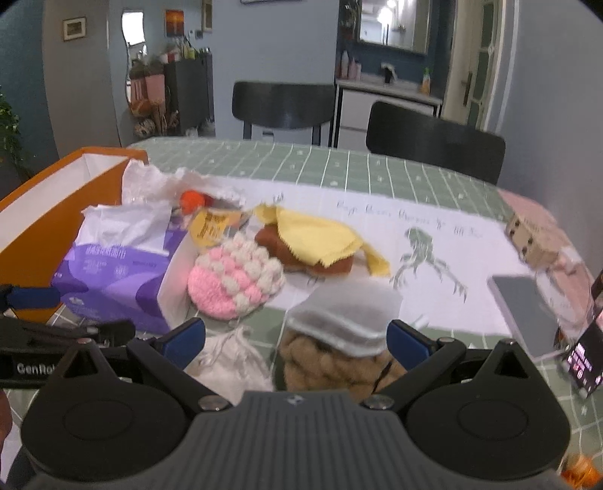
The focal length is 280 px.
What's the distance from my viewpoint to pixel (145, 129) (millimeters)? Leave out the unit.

2432

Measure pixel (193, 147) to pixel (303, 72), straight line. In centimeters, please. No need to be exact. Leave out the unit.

141

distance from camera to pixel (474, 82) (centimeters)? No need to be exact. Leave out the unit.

128

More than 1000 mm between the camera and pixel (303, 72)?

Yes.

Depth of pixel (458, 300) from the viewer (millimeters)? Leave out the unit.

314

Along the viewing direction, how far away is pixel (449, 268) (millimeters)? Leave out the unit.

360

